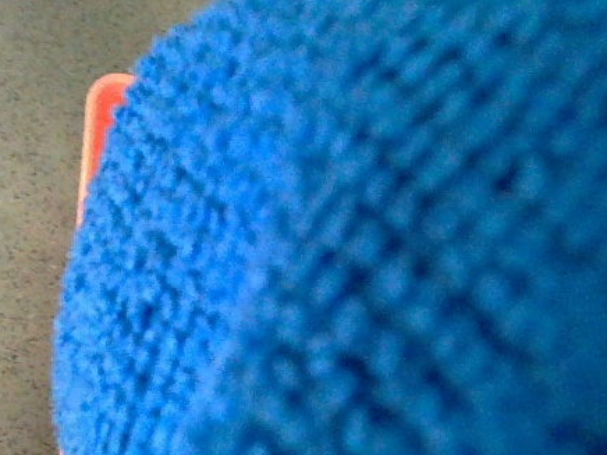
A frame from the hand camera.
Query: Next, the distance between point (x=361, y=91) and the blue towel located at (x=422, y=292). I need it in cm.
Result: 2.4 centimeters.
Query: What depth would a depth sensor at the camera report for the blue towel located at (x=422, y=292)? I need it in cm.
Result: 5.1 centimeters.
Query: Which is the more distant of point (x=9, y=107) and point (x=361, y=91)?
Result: Point (x=9, y=107).
